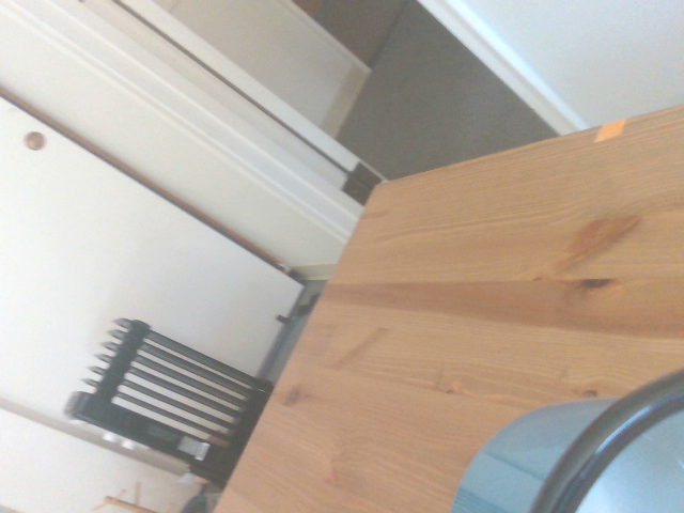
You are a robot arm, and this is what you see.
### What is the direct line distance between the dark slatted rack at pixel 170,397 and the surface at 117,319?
About 13.4 inches apart.

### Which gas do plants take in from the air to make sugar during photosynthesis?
Plants take in carbon dioxide.

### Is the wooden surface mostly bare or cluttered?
The wooden surface is mostly bare.

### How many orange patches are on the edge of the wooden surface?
There is one orange patch on the edge.

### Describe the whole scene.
The photo is a tilted view of a room, with a light brown wooden tabletop filling much of the right side and a bluish object with a dark curved rim in the bottom corner. Beyond the tabletop are a dark slatted object, a white panel with a round knob, and pale walls with white trim. An opening near the top shows a grey floor.

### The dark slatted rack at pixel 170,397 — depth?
Close to 80.4 inches.

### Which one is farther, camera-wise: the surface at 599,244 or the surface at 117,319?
The surface at 117,319 is the more distant one.

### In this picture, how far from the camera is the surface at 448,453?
17.4 inches.

